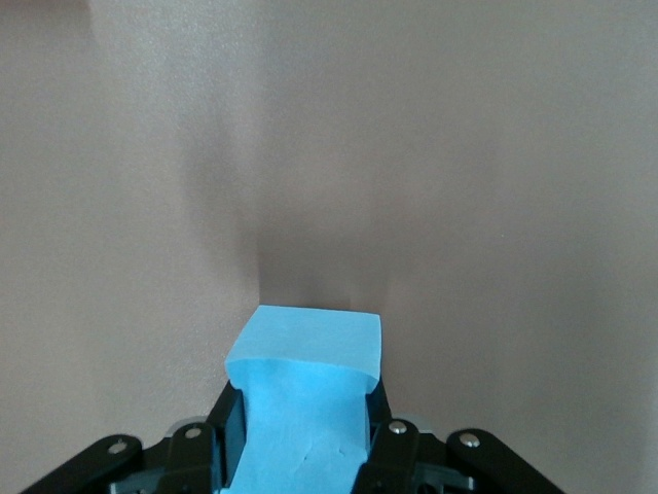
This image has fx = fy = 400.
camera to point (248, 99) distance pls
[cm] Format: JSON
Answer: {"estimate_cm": 17.3}
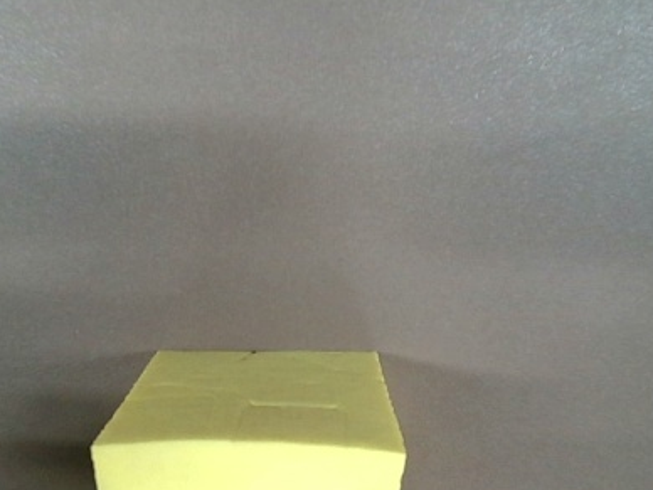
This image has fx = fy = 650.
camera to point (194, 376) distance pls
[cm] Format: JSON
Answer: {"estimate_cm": 15.9}
